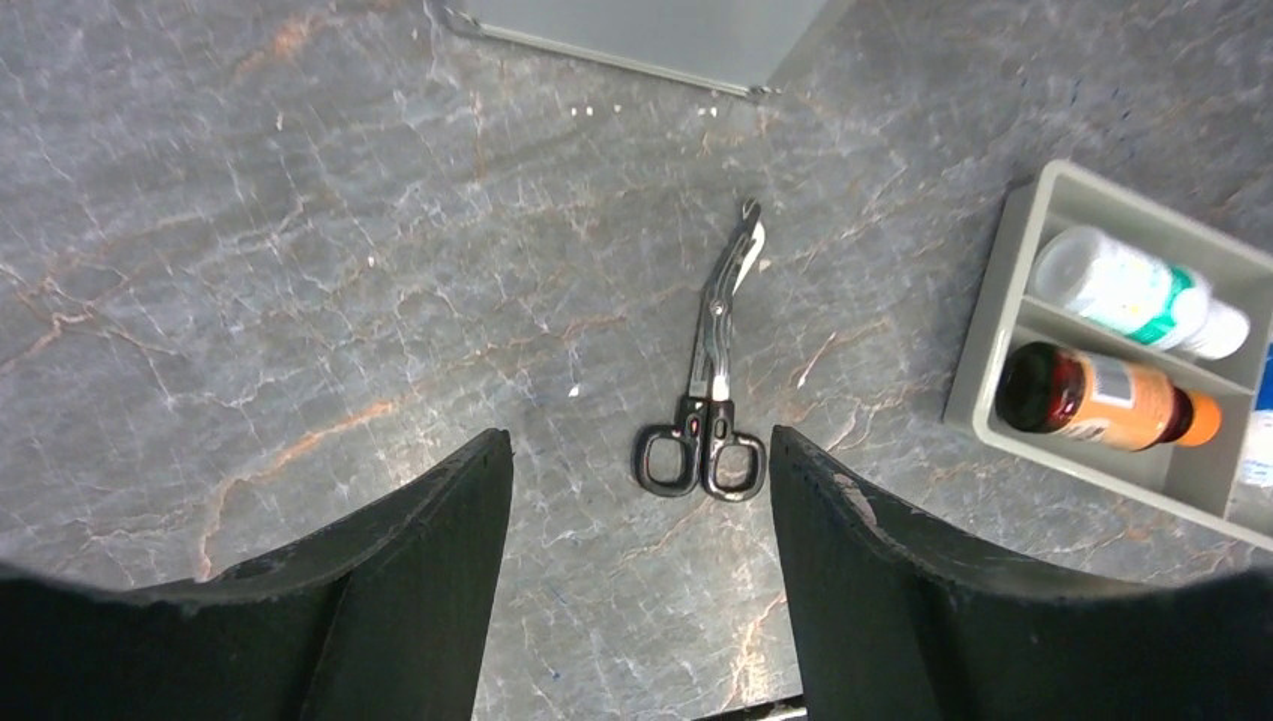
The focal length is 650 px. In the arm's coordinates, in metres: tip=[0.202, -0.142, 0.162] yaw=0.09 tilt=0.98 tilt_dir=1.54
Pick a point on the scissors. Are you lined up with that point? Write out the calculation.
Scissors: at (704, 434)
Where the gripper would land if lowered straight down: (582, 431)
Gap right in the image: about 0.057 m
Gap up in the image: about -0.002 m
Image right, in the arm's axes = (cos(yaw), sin(yaw)) = (cos(0.09), sin(0.09)) = (0.996, 0.090)
Image up, in the arm's axes = (-sin(yaw), cos(yaw)) = (-0.090, 0.996)
Move = gap right * image right + gap up * image up = 0.057 * (0.996, 0.090) + (-0.002) * (-0.090, 0.996) = (0.057, 0.003) m
Target = tip + move = (0.202, -0.142) + (0.057, 0.003) = (0.259, -0.139) m
Length of the move = sqrt(0.057^2 + 0.003^2) = 0.057 m
Lined up (within 0.02 m)? 0.057 >= 0.02, so no
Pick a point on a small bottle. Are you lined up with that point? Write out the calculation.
Small bottle: at (1084, 397)
Where the gripper would land if lowered straight down: (582, 431)
Gap right in the image: about 0.225 m
Gap up in the image: about 0.013 m
Image right, in the arm's axes = (cos(yaw), sin(yaw)) = (cos(0.09), sin(0.09)) = (0.996, 0.090)
Image up, in the arm's axes = (-sin(yaw), cos(yaw)) = (-0.090, 0.996)
Move = gap right * image right + gap up * image up = 0.225 * (0.996, 0.090) + 0.013 * (-0.090, 0.996) = (0.223, 0.033) m
Target = tip + move = (0.202, -0.142) + (0.223, 0.033) = (0.425, -0.109) m
Length of the move = sqrt(0.223^2 + 0.033^2) = 0.225 m
Lined up (within 0.02 m)? 0.225 >= 0.02, so no
